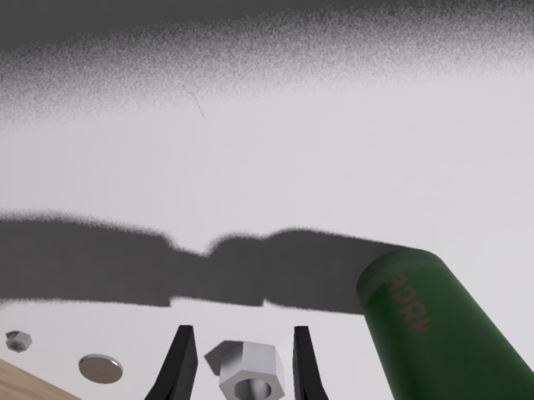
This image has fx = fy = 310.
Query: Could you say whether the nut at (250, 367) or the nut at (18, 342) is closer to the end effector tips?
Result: The nut at (250, 367)
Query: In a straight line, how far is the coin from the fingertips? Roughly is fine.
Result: 108 mm
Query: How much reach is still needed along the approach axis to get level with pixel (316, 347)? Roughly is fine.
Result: 31 mm
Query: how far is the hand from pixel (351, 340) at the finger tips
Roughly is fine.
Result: 74 mm
